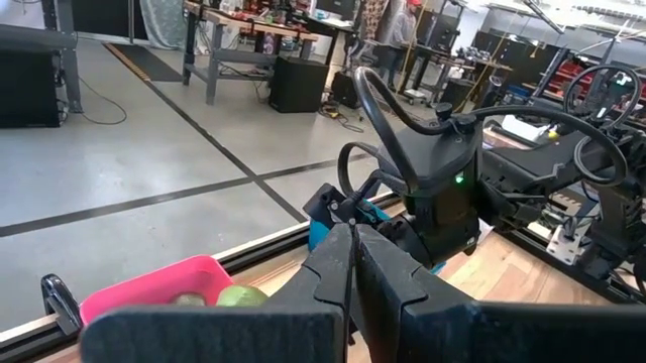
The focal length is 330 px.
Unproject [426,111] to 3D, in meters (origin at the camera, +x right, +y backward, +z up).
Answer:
(1.694, -5.453, 1.217)

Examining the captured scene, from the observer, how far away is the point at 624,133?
36.3 cm

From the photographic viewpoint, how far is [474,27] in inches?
190.49

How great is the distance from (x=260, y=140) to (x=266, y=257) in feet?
8.528

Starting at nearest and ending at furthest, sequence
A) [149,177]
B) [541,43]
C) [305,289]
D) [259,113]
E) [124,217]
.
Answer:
1. [305,289]
2. [124,217]
3. [149,177]
4. [259,113]
5. [541,43]

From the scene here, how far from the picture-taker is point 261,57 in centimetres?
363.6

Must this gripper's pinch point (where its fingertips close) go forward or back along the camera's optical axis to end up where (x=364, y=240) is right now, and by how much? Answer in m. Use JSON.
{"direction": "back", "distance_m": 0.019}

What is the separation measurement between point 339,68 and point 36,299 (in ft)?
14.135

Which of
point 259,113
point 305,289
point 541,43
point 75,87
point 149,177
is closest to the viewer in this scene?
point 305,289

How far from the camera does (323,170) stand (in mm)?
2771

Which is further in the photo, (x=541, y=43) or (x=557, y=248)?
(x=541, y=43)

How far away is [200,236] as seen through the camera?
67.55 inches

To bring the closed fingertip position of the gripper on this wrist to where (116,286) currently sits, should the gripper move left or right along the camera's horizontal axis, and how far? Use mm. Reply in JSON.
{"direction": "left", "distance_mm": 210}

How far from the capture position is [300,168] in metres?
2.679

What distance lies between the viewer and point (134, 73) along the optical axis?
364.9cm

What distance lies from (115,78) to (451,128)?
4.014m

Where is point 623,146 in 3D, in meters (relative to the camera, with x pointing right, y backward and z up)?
(0.333, -0.361, 0.042)

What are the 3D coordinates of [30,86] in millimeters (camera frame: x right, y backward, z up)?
(-1937, -2130, 646)

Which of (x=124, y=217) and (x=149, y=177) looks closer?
(x=124, y=217)

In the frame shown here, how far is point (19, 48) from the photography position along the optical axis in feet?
6.620

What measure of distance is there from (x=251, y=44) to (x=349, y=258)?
426.6cm

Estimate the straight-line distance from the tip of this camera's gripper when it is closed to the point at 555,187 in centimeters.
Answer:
29.1

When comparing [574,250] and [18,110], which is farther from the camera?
[18,110]

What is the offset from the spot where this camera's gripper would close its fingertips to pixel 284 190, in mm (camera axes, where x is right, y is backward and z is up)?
(-301, -2223, -23)

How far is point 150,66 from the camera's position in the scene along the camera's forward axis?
13.130ft

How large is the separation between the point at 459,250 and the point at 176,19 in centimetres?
547.7

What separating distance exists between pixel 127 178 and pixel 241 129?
1.254 metres
